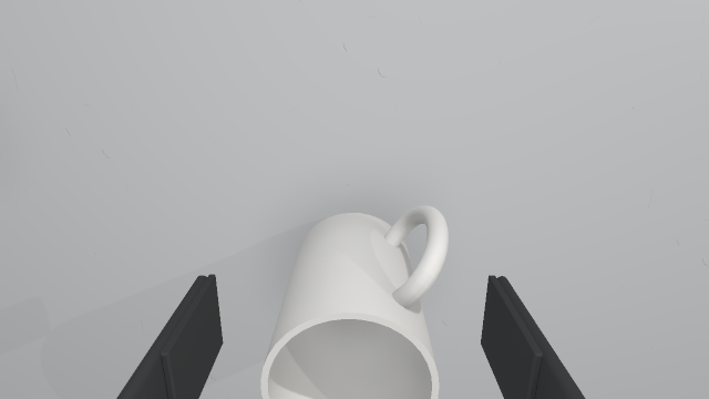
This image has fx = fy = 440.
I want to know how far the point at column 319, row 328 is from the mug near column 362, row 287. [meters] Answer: 0.095 m.
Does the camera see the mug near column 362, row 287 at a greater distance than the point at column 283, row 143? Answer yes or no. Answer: No.
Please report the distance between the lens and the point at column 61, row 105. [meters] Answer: 0.265 m.
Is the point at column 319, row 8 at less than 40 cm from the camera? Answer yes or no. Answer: Yes.
